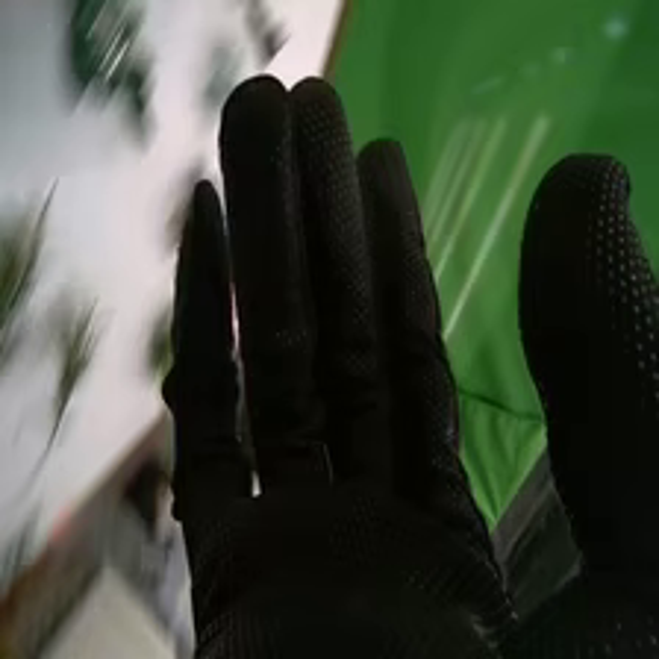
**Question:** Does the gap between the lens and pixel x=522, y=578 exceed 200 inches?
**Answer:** No

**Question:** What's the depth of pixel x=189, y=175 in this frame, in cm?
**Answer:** 25.7 centimetres or so.

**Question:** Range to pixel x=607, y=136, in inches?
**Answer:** Pixel x=607, y=136 sits about 44.4 inches away.

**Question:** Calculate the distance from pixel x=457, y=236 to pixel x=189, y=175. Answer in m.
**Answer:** Roughly 1.223 metres.

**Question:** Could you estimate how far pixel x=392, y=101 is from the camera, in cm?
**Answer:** That's 125.0 centimetres.

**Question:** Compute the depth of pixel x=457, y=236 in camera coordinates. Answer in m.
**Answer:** I'd estimate 1.312 metres.

